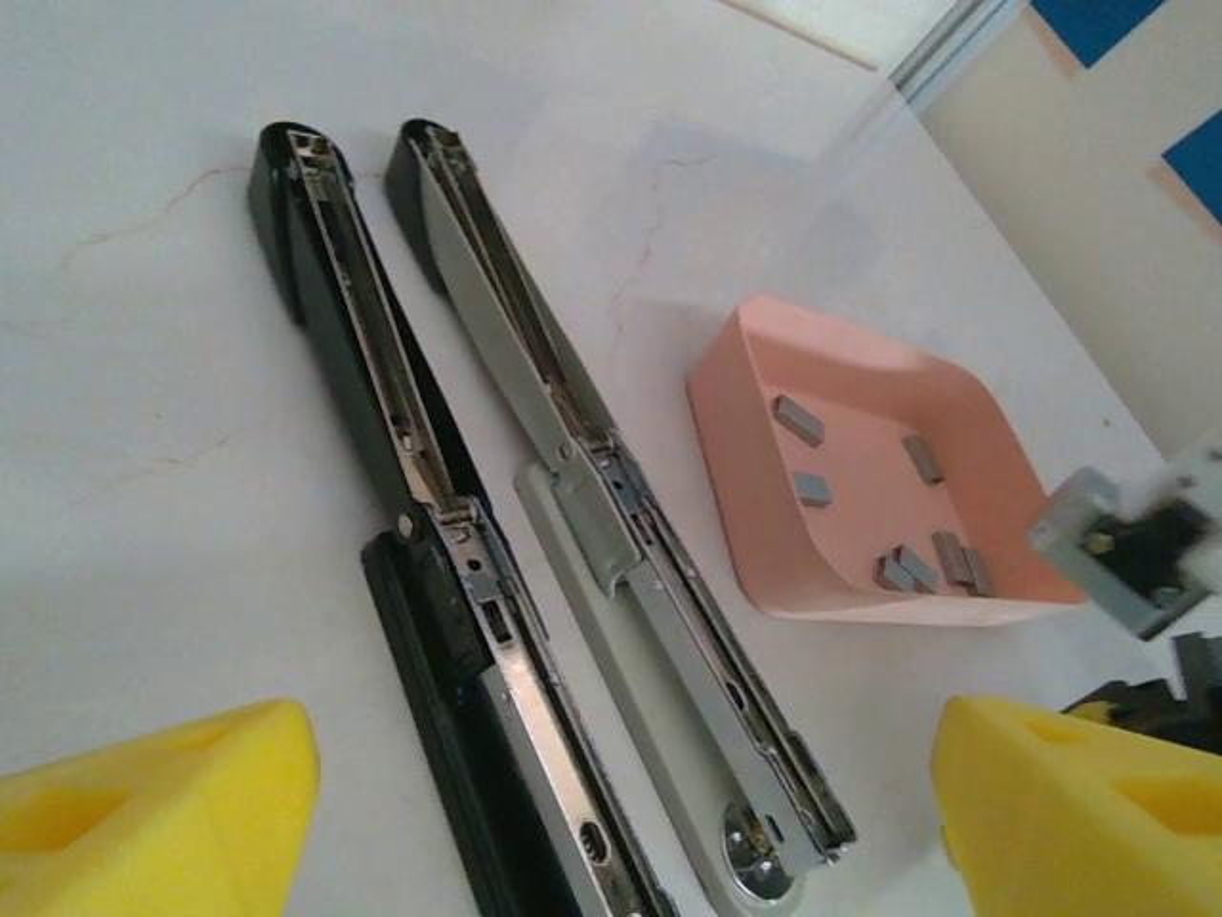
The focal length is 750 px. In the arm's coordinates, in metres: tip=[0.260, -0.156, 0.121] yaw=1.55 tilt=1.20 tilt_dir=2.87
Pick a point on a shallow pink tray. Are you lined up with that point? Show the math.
Shallow pink tray: at (804, 558)
Going straight down, the gripper lands at: (362, 876)
Error right in the image ≈ 0.114 m
Error up in the image ≈ 0.097 m
Image right, in the arm's axes = (cos(yaw), sin(yaw)) = (cos(1.55), sin(1.55)) = (0.021, 1.000)
Image up, in the arm's axes = (-sin(yaw), cos(yaw)) = (-1.000, 0.021)
Move = error right · image right + error up · image up = 0.114 · (0.021, 1.000) + 0.097 · (-1.000, 0.021) = (-0.095, 0.116) m
New position = tip + move = (0.260, -0.156) + (-0.095, 0.116) = (0.165, -0.040) m
Distance to move = √((-0.095)² + 0.116²) = 0.150 m
Lined up (within 0.02 m)? 0.150 ≥ 0.02, so no
